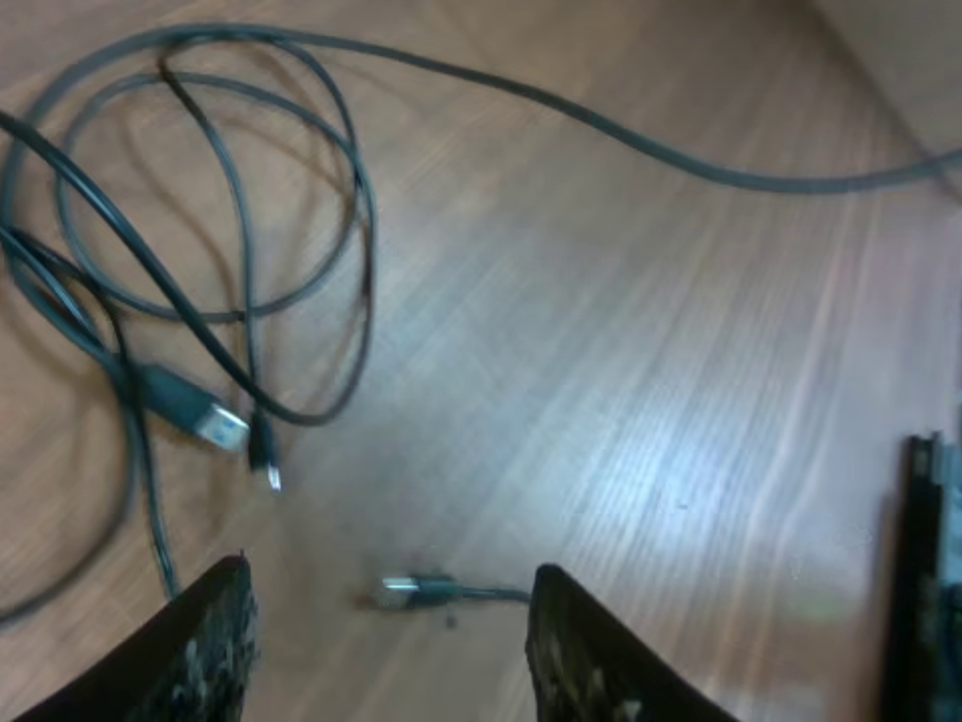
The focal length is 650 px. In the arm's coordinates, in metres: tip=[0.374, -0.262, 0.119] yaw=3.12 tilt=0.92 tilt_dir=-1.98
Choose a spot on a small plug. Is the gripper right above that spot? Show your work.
Small plug: at (263, 448)
Going straight down, the gripper lands at: (207, 603)
Offset right in the picture ≈ 0.013 m
Offset up in the picture ≈ 0.051 m
Picture right, in the arm's axes = (cos(yaw), sin(yaw)) = (cos(3.12), sin(3.12)) = (-1.000, 0.022)
Picture up, in the arm's axes = (-sin(yaw), cos(yaw)) = (-0.022, -1.000)
Move = offset right · picture right + offset up · picture up = 0.013 · (-1.000, 0.022) + 0.051 · (-0.022, -1.000) = (-0.014, -0.051) m
New position = tip + move = (0.374, -0.262) + (-0.014, -0.051) = (0.360, -0.313) m
Length of the move = √((-0.014)² + (-0.051)²) = 0.053 m
Lined up (within 0.02 m)? 0.053 ≥ 0.02, so no
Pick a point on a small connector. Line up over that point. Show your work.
Small connector: at (191, 410)
Going straight down, the gripper lands at: (207, 603)
Offset right in the picture ≈ -0.014 m
Offset up in the picture ≈ 0.060 m
Picture right, in the arm's axes = (cos(yaw), sin(yaw)) = (cos(3.12), sin(3.12)) = (-1.000, 0.022)
Picture up, in the arm's axes = (-sin(yaw), cos(yaw)) = (-0.022, -1.000)
Move = offset right · picture right + offset up · picture up = -0.014 · (-1.000, 0.022) + 0.060 · (-0.022, -1.000) = (0.013, -0.060) m
New position = tip + move = (0.374, -0.262) + (0.013, -0.060) = (0.387, -0.322) m
Length of the move = √(0.013² + (-0.060)²) = 0.061 m
Lined up to begin with (within 0.02 m)? 0.061 ≥ 0.02, so no
